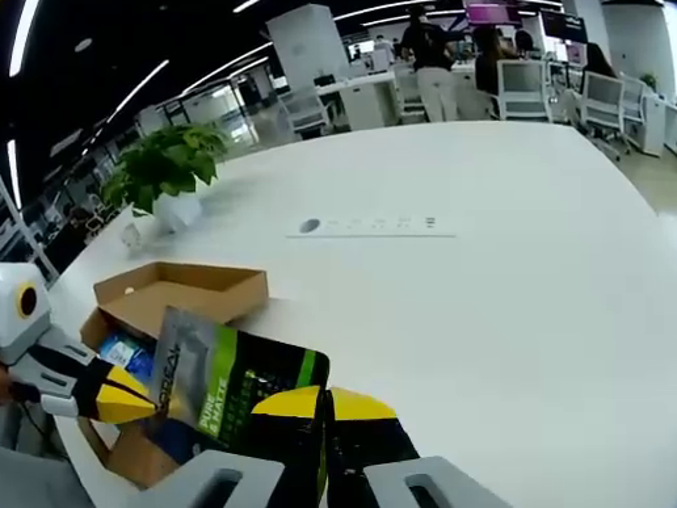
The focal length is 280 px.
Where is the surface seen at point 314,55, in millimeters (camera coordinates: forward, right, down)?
(4361, -412, -3836)

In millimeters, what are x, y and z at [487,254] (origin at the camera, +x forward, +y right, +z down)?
(330, 197, 0)

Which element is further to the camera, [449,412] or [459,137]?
[459,137]

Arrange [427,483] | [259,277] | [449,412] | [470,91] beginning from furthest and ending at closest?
[470,91], [259,277], [449,412], [427,483]

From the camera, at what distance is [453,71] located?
82.65 inches

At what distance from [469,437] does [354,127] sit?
3.191 metres

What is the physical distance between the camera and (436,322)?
0.280 m

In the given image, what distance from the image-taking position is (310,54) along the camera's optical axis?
434.2cm

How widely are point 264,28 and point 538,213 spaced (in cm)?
609.7

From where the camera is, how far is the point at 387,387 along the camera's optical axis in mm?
239

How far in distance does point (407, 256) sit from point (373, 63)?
213.48 inches

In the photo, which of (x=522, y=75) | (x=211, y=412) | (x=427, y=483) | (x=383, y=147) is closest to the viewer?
(x=427, y=483)

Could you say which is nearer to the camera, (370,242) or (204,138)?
(370,242)

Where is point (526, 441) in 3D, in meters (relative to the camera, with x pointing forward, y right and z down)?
(0.151, 0.160, 0.155)

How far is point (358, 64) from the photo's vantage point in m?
4.403

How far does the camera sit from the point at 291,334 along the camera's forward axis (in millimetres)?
323

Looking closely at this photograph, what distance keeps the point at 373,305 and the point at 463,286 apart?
0.364ft

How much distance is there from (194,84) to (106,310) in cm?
633.8

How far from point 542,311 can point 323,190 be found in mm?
493

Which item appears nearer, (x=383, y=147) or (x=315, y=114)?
(x=383, y=147)

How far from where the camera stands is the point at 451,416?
19.7cm

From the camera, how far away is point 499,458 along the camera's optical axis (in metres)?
0.151

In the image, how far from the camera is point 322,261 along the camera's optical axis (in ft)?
1.360
